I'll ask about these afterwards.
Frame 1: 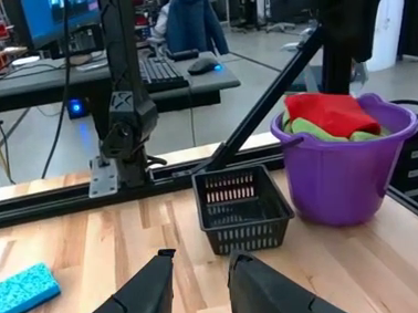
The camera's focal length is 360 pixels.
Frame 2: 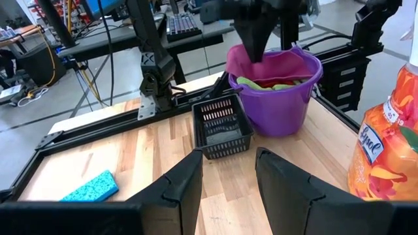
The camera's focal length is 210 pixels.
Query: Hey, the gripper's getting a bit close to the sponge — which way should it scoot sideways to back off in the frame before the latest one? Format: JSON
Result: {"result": "right"}
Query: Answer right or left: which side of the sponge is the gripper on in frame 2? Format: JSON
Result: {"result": "right"}
